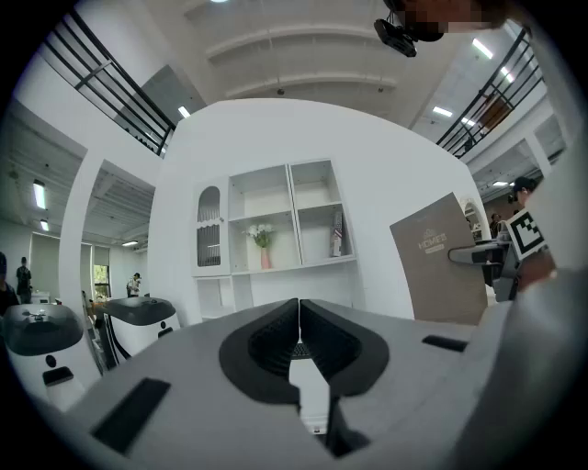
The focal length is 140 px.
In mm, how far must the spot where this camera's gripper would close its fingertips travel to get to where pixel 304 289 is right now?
860

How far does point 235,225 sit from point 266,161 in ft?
2.152

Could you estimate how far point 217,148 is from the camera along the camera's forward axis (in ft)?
4.066

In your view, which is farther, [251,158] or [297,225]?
[251,158]

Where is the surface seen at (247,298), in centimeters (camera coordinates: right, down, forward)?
(-31.8, 43.9, 85.1)

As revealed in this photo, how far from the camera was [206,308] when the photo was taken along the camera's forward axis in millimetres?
763

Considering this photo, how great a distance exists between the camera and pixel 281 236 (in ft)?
3.202

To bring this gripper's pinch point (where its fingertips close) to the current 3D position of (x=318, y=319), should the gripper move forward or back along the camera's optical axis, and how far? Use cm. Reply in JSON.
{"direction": "back", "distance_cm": 2.8}

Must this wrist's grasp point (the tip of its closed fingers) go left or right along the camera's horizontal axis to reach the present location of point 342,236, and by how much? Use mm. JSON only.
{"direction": "right", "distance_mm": 258}

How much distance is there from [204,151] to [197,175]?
34.3cm

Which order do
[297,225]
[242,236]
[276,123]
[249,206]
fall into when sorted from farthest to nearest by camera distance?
[276,123], [249,206], [242,236], [297,225]

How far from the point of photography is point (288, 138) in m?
1.153

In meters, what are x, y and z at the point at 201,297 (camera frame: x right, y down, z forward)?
(-0.602, 0.417, 0.748)

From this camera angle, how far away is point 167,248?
1.084 meters

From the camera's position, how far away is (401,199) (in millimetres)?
948

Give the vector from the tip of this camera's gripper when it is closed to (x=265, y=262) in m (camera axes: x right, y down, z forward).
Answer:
(-0.194, 0.130, 0.726)

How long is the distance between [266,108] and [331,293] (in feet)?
6.662

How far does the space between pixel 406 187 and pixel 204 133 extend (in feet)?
7.558

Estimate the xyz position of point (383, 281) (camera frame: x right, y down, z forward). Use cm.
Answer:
(63.7, 34.6, 87.1)

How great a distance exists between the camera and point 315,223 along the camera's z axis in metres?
0.969

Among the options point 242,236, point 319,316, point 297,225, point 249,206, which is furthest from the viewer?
point 249,206

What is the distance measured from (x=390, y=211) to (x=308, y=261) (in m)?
0.746

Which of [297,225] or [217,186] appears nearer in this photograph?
[297,225]

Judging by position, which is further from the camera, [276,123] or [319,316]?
[276,123]

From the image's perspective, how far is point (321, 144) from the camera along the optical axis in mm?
1102

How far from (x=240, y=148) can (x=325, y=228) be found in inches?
44.58

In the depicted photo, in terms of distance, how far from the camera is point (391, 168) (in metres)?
0.996
